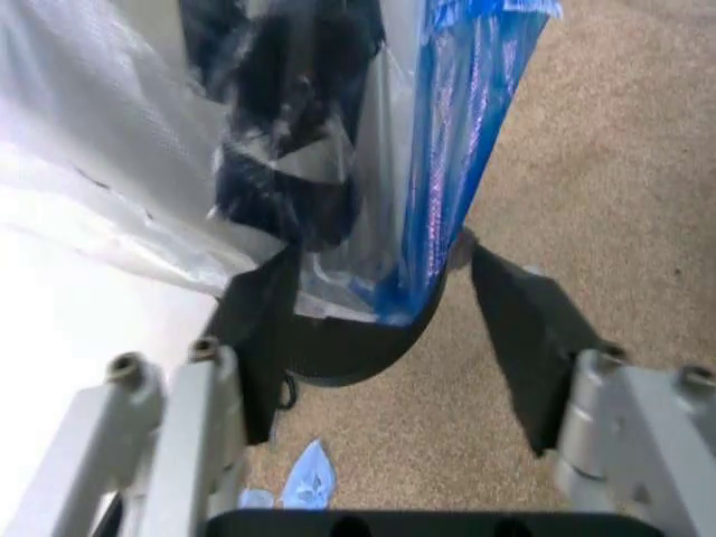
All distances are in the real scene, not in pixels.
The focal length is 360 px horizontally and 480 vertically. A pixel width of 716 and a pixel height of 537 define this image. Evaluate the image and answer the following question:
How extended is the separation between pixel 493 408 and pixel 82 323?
42.3cm

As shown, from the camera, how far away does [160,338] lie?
445 millimetres

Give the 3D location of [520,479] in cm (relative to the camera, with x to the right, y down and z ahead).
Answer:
(14.0, 13.1, 30.9)

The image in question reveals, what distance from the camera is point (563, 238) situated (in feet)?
1.328

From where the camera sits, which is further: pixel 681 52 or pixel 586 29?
pixel 586 29

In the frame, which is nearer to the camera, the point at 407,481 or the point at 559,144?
the point at 407,481

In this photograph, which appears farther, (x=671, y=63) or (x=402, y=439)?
(x=671, y=63)

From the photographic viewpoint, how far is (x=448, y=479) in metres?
0.333

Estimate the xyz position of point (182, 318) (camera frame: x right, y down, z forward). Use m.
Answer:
(-0.223, 0.043, 0.465)

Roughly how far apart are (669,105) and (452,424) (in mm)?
390

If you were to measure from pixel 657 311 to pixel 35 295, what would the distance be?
582mm

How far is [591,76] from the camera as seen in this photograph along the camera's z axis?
51.3 centimetres

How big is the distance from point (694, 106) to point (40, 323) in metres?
0.721

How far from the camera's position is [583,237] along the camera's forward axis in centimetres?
39.4

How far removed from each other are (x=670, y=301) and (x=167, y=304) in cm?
53.4

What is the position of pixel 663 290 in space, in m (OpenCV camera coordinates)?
(0.285, 0.011, 0.335)

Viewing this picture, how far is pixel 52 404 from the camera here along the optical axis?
361 mm

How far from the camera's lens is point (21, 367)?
0.340 meters

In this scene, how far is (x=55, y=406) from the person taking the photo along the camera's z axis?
1.190 feet

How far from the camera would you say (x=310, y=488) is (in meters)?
0.385

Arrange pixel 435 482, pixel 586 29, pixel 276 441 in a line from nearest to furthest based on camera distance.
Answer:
pixel 435 482 < pixel 276 441 < pixel 586 29

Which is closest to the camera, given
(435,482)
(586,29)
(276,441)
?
(435,482)

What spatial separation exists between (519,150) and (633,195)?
14.7cm
